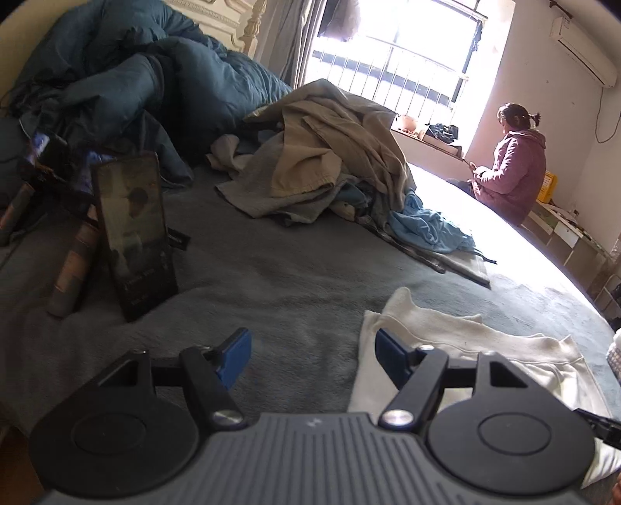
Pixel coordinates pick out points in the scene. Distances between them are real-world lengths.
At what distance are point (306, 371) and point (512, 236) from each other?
3.705 ft

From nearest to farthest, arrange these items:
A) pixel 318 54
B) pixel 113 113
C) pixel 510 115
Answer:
pixel 113 113 < pixel 510 115 < pixel 318 54

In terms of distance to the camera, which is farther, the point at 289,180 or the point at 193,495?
the point at 289,180

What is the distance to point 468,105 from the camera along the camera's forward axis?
217.5 cm

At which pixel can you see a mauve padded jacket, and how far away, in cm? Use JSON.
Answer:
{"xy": [516, 175], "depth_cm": 118.4}

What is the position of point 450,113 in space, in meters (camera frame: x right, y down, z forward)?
(1.482, -1.617, 2.534)

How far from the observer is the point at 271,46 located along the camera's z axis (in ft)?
5.753

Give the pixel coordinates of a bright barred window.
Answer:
[392,78]

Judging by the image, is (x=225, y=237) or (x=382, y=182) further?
(x=382, y=182)

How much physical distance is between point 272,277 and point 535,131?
1.698 m

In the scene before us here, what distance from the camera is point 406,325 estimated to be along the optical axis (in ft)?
1.062

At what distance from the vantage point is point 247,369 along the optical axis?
24.0 centimetres

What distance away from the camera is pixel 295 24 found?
63.34 inches

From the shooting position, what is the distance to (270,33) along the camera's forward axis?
1.723m

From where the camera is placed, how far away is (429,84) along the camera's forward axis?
2.434 m

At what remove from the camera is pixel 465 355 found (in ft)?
1.048

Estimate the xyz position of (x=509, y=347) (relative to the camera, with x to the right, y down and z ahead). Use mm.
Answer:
(296, 124, 348)

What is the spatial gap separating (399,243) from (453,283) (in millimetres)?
141

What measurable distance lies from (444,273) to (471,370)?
0.496 meters
